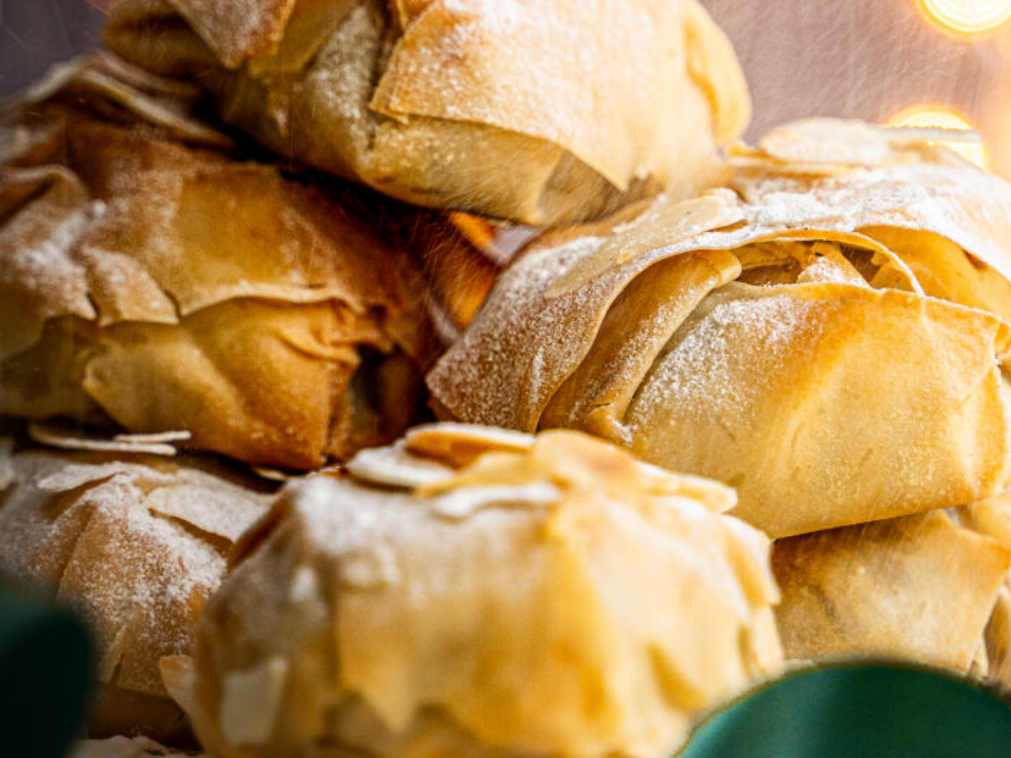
the sliced almond flake @ (651,235) estimated length	2.3cm
viewer distance to the crisp pastry crust @ (800,333)	16.9cm
